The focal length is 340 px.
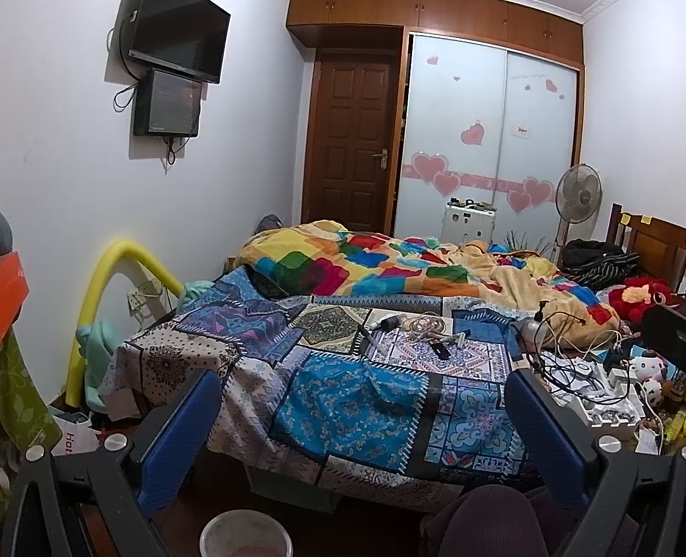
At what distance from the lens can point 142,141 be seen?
3.827 ft

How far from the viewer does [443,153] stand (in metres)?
2.35

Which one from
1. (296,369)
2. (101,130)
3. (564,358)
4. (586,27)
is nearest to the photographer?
(296,369)

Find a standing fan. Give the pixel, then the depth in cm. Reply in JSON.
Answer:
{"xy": [579, 202], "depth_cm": 178.7}

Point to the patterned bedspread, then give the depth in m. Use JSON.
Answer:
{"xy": [351, 405], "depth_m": 0.577}

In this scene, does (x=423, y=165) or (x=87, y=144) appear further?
(x=423, y=165)

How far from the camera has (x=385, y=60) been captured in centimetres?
269.2

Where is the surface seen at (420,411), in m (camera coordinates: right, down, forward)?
(0.137, 0.242, 0.570)

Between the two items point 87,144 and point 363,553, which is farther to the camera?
point 87,144

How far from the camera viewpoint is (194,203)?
167.2 cm

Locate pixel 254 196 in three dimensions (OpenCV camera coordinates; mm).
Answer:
(-663, -606, 2408)

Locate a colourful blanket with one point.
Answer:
[406,268]

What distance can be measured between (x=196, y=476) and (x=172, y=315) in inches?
38.02

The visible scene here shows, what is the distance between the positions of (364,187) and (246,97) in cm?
149.8

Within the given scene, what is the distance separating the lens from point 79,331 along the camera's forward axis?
835mm

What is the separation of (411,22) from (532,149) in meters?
1.38

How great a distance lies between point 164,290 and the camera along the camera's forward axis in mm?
1489

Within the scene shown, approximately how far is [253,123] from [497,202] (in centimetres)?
191.7

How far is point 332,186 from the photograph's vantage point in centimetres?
320.4

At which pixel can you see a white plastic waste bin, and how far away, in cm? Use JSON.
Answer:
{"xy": [246, 553], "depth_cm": 56.0}

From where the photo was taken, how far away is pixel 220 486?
0.77 m
